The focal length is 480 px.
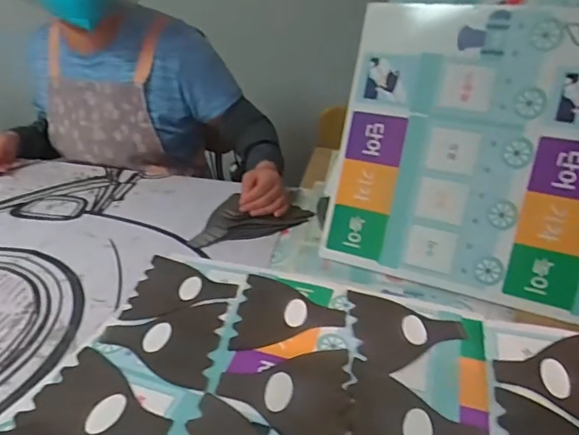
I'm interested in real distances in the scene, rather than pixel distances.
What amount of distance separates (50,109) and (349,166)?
741 mm

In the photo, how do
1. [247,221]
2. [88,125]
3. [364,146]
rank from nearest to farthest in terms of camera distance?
[364,146] < [247,221] < [88,125]

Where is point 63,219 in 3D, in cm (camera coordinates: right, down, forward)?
(-41.0, 0.3, 87.0)

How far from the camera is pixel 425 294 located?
702 mm

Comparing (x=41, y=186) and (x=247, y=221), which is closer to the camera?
(x=247, y=221)

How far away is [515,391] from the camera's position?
539 mm

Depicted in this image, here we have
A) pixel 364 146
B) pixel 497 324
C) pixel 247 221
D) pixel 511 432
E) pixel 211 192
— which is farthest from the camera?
pixel 211 192

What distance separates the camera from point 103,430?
0.477 meters

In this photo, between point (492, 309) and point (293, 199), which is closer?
point (492, 309)

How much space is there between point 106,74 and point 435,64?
708mm

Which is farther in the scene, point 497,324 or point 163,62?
point 163,62

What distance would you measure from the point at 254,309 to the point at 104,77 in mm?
678

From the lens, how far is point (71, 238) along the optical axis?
81.1 centimetres

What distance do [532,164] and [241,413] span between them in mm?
494

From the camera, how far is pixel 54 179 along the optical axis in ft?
3.316

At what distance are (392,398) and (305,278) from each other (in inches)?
9.06

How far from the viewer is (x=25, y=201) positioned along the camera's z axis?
92.5 cm

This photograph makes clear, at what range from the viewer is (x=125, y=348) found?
1.909 feet

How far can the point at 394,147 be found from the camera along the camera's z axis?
72.8 centimetres

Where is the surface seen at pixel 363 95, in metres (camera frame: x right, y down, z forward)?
(0.114, -0.188, 0.742)

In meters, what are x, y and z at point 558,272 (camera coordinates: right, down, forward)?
(0.351, 0.071, 0.625)

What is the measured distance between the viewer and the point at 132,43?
1027mm

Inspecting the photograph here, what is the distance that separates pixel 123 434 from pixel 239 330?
0.190 metres
